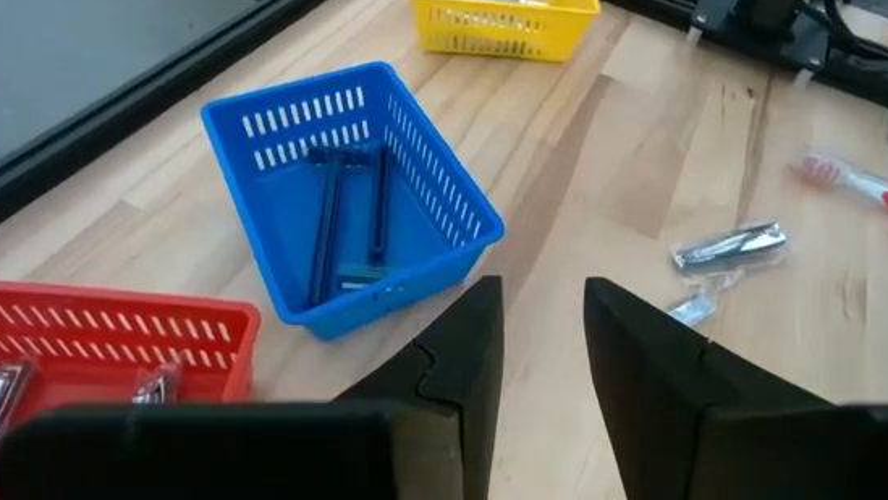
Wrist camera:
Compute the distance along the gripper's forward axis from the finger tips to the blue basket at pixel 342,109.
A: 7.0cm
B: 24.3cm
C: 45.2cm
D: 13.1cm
B
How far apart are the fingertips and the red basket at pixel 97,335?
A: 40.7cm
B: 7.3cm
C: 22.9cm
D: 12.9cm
C
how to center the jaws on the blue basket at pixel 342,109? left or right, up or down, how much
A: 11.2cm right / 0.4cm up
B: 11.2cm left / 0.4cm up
B
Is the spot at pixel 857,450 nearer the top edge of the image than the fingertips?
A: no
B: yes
A
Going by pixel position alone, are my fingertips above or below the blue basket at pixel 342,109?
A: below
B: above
A
